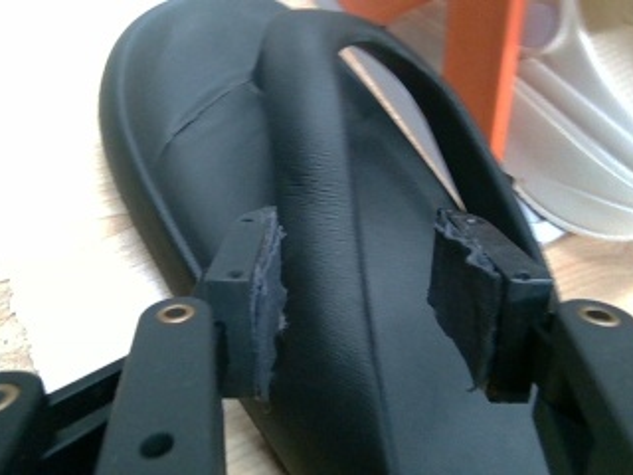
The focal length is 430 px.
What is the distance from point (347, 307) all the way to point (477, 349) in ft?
0.090

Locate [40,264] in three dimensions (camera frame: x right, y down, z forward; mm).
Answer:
(-94, 9, 145)

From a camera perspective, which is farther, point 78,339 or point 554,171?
point 554,171

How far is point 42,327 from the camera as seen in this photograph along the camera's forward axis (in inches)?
5.36

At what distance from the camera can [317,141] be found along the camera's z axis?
102mm

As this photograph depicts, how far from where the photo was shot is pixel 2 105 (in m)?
0.167

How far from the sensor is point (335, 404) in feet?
0.303

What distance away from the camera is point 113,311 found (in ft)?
0.471

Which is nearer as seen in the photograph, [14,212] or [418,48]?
[14,212]

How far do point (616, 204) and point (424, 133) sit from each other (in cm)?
8.6

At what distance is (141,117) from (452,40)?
0.418 feet

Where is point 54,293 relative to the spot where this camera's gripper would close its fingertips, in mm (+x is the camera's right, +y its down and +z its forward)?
(-97, 17, 30)

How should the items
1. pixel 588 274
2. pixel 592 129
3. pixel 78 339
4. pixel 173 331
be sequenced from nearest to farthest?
pixel 173 331 → pixel 78 339 → pixel 592 129 → pixel 588 274

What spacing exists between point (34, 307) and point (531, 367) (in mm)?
144

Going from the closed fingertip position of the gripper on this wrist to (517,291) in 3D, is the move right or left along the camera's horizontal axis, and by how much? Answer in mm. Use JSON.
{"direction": "right", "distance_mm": 26}

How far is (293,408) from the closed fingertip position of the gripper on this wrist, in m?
0.047

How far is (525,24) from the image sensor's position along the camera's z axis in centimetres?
17.1

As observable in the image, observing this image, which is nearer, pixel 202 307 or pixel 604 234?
pixel 202 307

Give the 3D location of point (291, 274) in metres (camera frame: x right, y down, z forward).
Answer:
(-0.006, 0.008, 0.097)

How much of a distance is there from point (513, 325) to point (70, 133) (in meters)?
0.172

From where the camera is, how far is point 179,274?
0.132 metres

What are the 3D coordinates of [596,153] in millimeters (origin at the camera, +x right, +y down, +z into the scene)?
(109, -33, 166)

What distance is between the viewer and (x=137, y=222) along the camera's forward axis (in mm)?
153

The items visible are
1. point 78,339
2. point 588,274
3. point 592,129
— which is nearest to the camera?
point 78,339

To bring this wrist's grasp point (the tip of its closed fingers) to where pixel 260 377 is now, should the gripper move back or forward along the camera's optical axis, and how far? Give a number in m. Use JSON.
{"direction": "back", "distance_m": 0.032}

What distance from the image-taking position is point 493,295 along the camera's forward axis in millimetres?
79

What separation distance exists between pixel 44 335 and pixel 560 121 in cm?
20.4
